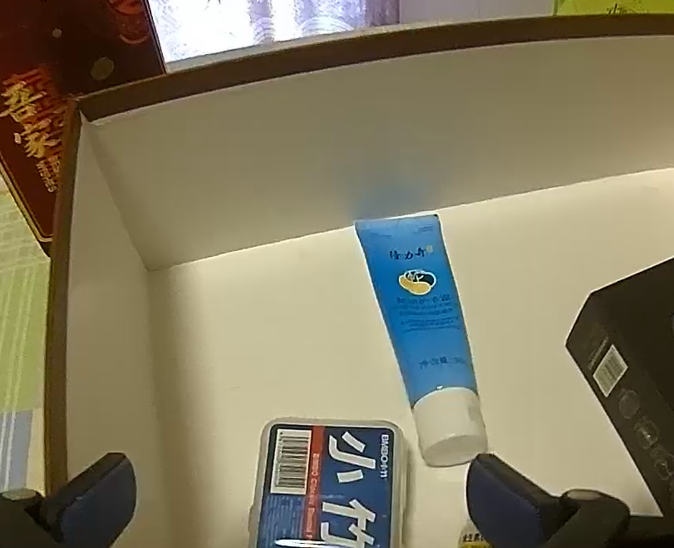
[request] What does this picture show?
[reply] It shows a blue squeeze tube with a white cap, a small blue and red case with Chinese characters, and a black box lying inside a white-lined box.
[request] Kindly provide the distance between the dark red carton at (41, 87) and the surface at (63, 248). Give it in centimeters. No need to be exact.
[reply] 11
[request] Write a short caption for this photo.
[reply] A robot gripper's view into a white-lined box holding a few packaged items.
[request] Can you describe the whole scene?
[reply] An open box with white inner walls and a brown rim holds a blue tube, a plastic case with a blue and red label, a black box with a barcode, and part of a yellow item near the bottom edge. Dark gripper fingers reach in from the bottom of the view. Outside the box, there is a dark red package with gold characters and a checked cloth on the left, with a pale purple patterned surface at the top.
